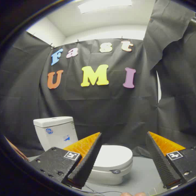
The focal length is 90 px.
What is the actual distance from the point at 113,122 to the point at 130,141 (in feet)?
1.429

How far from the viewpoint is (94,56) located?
4.122 feet

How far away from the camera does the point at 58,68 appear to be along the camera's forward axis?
133.7 cm

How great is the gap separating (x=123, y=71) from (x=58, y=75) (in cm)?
105.6

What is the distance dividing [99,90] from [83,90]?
0.738 feet

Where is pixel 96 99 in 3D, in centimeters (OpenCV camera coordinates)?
(-2.5, 2.7, 120.8)

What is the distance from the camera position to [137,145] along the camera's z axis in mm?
1008

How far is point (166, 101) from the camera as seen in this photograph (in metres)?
0.693

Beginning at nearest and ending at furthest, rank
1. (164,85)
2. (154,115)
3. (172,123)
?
(172,123) → (164,85) → (154,115)

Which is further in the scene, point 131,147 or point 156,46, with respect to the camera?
point 131,147

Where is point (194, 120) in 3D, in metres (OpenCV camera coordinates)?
(0.627, 0.187, 0.290)

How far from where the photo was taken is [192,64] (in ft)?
0.876

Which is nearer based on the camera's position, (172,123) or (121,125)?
(172,123)

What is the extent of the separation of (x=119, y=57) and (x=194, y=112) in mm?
1230

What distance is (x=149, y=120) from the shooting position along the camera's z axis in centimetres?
95.5

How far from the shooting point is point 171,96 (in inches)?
23.66

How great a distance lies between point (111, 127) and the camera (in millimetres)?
1163

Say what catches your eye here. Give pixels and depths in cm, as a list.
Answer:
- white tank [56, 132]: 52.3 cm
